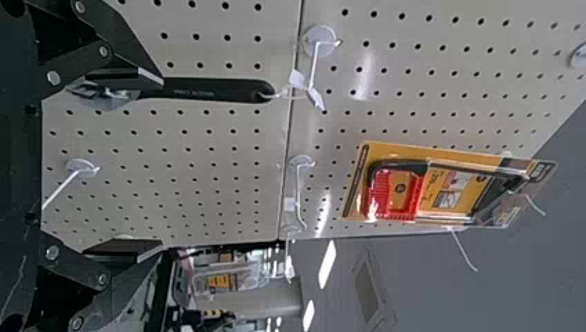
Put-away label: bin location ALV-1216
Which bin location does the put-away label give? The label gives bin location ALV-1216.
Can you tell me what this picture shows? A sideways view from a gripper facing a pegboard display, with a black-handled wrench and a packaged red and black tool hanging from white hooks.
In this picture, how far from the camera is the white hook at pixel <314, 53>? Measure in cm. 28.8cm
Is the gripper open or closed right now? It's open.
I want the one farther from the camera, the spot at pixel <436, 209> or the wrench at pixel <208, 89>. the spot at pixel <436, 209>
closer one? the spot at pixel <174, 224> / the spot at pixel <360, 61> the spot at pixel <360, 61>
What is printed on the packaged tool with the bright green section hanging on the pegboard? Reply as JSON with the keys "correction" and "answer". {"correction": "The packaged tool has a red section, not a bright green one.", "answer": "The print on its yellow and black packaging is too blurry to read."}
